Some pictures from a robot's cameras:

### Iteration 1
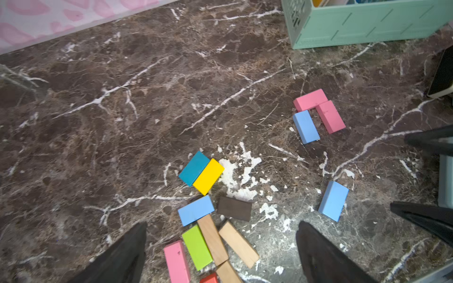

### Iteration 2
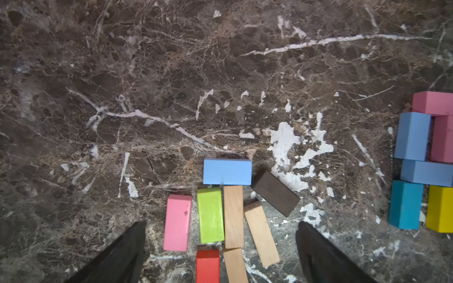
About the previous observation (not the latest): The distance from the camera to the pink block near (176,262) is 266 mm.
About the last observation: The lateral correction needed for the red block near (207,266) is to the left.
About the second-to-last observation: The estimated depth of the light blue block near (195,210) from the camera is 284 mm.
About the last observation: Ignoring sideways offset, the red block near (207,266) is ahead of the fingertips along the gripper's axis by 49 mm.
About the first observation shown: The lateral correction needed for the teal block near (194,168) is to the left.
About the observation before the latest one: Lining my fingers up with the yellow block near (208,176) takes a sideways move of 24 mm to the left.
